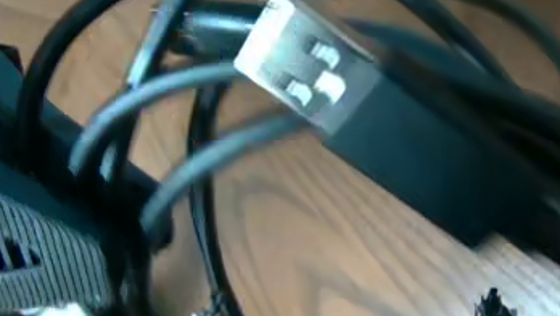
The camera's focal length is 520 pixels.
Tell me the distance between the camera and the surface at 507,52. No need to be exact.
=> Around 23 centimetres.
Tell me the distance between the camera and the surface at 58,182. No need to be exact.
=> Around 10 centimetres.
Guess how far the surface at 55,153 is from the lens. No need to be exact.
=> Around 11 centimetres.
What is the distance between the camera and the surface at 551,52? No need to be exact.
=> Around 21 centimetres.
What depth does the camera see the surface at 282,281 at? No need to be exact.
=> Around 34 centimetres.
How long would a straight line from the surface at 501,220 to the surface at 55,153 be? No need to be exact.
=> Around 8 centimetres.
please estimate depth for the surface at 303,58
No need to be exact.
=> Around 8 centimetres.
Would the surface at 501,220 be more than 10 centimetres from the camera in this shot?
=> No.
